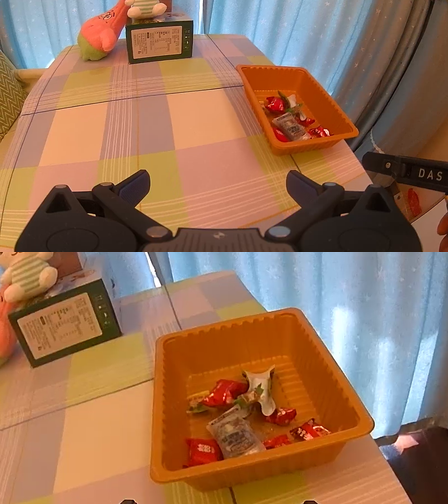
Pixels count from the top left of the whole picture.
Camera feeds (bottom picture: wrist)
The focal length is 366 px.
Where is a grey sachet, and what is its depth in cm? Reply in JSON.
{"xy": [235, 433], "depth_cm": 39.6}
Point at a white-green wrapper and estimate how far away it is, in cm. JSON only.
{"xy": [262, 386], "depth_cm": 46.2}
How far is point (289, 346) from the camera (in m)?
0.527
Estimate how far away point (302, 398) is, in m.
0.465
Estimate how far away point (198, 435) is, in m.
0.448
